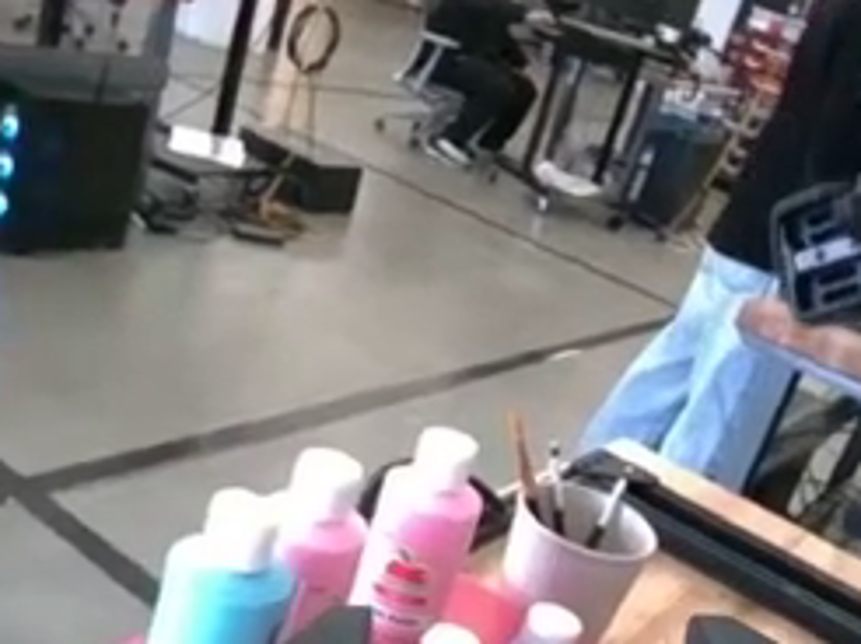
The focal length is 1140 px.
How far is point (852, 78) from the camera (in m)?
1.87
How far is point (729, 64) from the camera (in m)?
5.38
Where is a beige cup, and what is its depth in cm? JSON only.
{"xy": [558, 575], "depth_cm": 62.4}
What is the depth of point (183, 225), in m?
4.25
